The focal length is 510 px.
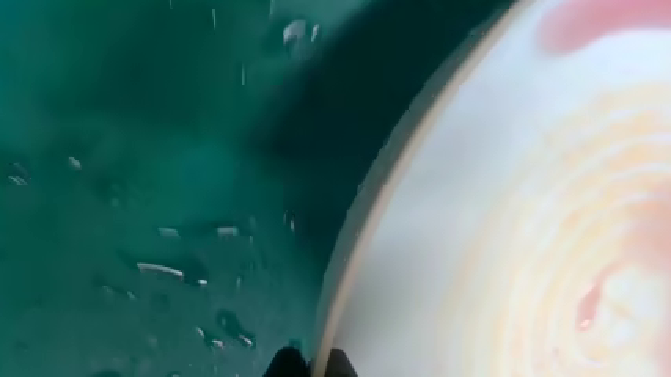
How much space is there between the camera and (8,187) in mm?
128

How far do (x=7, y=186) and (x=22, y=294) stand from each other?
1.21 inches

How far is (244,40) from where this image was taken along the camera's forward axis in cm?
12.9

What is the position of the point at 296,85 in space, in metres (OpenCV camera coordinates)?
(-0.010, -0.027, 0.133)

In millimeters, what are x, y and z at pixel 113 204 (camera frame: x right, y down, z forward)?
(-59, 4, 133)

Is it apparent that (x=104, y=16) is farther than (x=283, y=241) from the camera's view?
No

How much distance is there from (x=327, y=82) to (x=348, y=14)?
18 millimetres

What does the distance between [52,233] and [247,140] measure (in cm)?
5.8

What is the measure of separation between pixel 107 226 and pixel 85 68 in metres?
0.04

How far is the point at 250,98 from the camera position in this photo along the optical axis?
13.2cm

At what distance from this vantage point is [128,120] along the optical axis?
0.423ft

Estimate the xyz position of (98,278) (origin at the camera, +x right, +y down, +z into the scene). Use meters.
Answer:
(-0.066, 0.025, 0.137)

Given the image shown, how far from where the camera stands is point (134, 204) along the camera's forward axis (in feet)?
0.44

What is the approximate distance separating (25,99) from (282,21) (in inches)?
2.66

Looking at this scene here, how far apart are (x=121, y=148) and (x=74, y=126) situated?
13 millimetres

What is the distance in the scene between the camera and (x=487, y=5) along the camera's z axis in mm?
137

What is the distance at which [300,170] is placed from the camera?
139mm

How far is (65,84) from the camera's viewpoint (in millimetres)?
125

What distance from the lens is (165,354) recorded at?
0.477ft

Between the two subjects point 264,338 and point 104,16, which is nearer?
point 104,16
